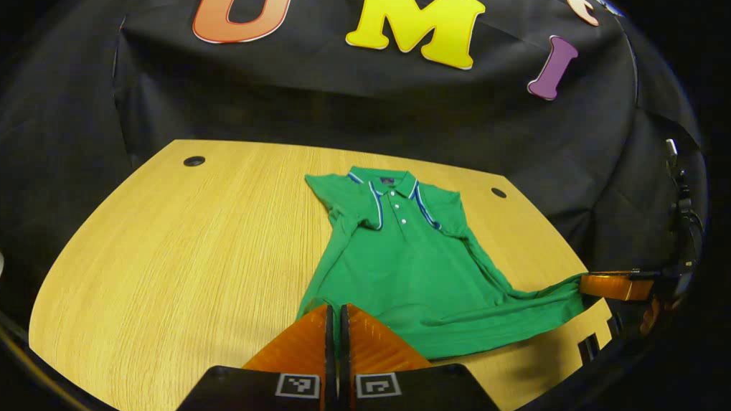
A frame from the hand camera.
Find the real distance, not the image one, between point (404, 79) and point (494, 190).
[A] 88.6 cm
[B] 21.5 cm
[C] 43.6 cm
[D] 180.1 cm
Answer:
C
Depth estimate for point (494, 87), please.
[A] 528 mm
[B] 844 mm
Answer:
A
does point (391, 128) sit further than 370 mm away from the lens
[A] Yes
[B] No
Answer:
A
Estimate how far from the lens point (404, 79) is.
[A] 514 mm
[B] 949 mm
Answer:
A
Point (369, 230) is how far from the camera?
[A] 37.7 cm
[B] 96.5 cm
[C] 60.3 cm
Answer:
A
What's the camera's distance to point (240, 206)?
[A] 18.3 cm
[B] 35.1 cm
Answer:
B
